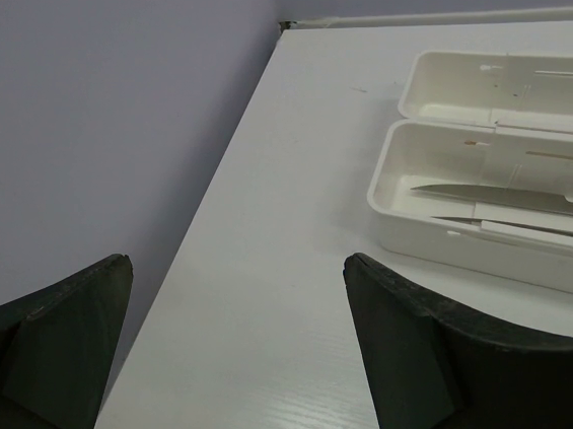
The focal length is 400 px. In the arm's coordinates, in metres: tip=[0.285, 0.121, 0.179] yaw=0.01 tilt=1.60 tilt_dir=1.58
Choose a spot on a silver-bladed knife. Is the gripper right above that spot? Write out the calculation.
Silver-bladed knife: at (510, 197)
Going straight down, the gripper lands at: (298, 392)
Offset right in the picture ≈ 0.185 m
Offset up in the picture ≈ 0.134 m
Picture right, in the arm's axes = (cos(yaw), sin(yaw)) = (cos(0.01), sin(0.01)) = (1.000, 0.010)
Picture up, in the arm's axes = (-sin(yaw), cos(yaw)) = (-0.010, 1.000)
Move = offset right · picture right + offset up · picture up = 0.185 · (1.000, 0.010) + 0.134 · (-0.010, 1.000) = (0.184, 0.136) m
New position = tip + move = (0.285, 0.121) + (0.184, 0.136) = (0.469, 0.257) m
Distance to move = √(0.184² + 0.136²) = 0.229 m
Lined up (within 0.02 m)? 0.229 ≥ 0.02, so no
